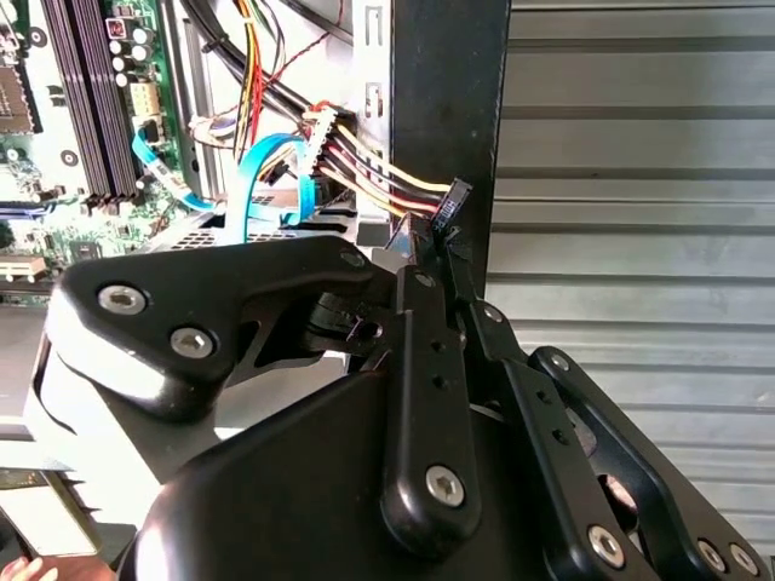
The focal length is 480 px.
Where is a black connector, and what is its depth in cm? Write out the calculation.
Pixel: (453, 200)
Endpoints: (434, 231), (464, 182)
Apparent size = sqrt((464 - 434)^2 + (231 - 182)^2) = 57 px
True size ≈ 1.9 cm
Depth = focal length * true size / apparent size = 480 * 1.9 / 57 = 16.0 cm
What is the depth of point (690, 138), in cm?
32.1
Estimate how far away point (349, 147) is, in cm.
16.4
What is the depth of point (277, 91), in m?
0.267
